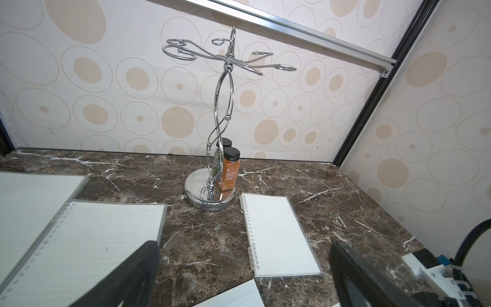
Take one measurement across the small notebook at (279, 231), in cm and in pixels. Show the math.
True size ≈ 20.6 cm
Edge pixels: (274, 196), (287, 276)
Size in the image = √((287 − 274)² + (276 − 196)²) = 81 px
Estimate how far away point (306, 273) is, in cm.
36.0
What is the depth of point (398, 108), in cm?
66.5
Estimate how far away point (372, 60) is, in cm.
62.1
